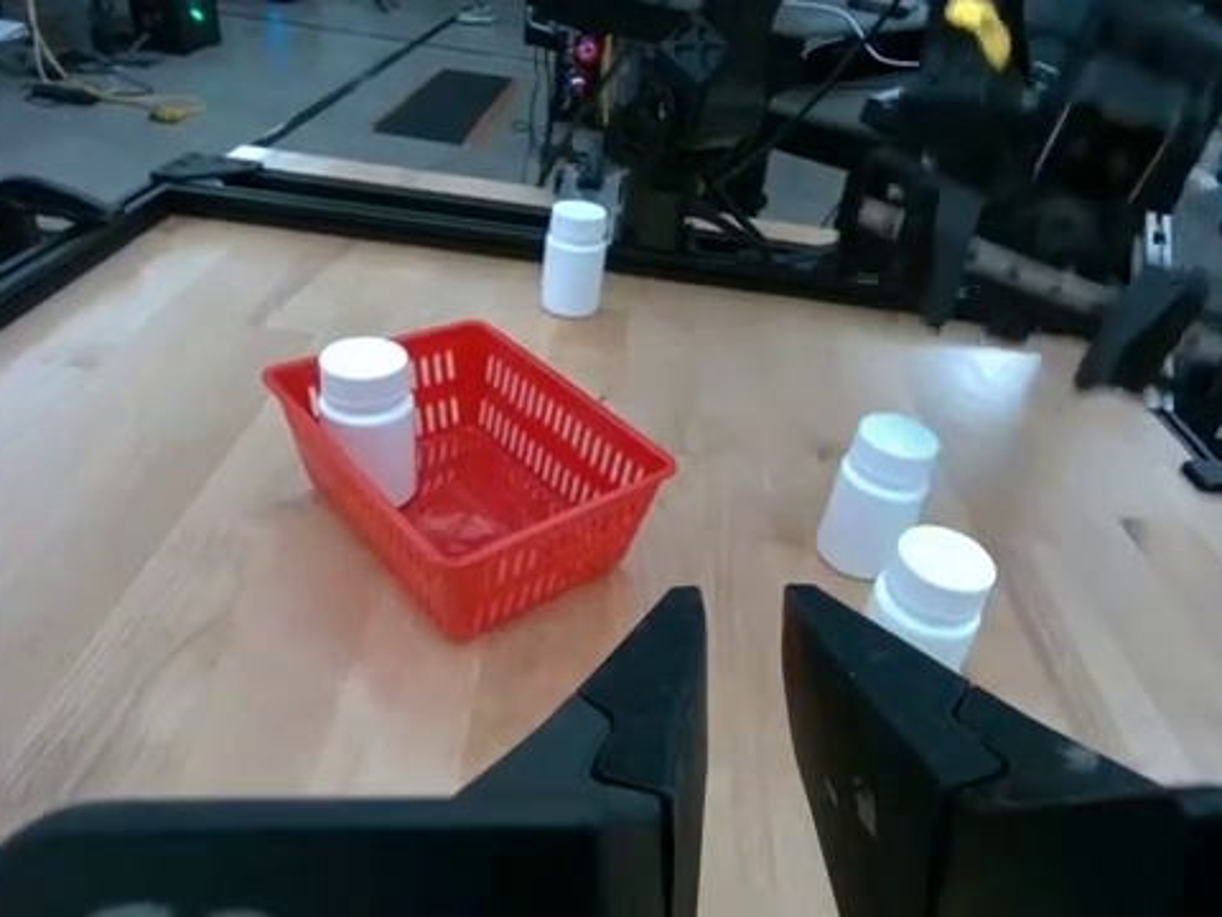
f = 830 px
For the smooth round cap at (362,360), the width is 1.3 inches.
Comparing the smooth round cap at (362,360) and the red basket at (538,469), the more distant object is the red basket.
